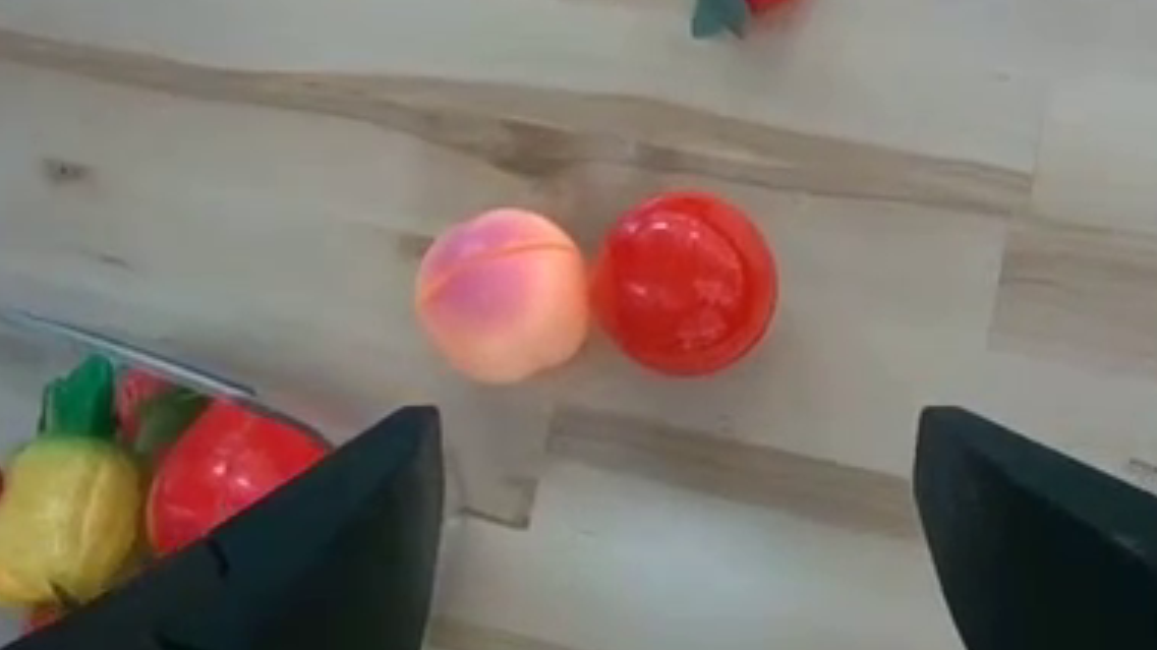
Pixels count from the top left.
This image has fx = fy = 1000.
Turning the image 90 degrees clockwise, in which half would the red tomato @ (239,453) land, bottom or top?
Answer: Top
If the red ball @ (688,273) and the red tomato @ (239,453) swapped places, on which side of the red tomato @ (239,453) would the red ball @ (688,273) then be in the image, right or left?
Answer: Left
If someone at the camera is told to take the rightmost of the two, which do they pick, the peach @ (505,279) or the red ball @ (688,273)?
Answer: The red ball
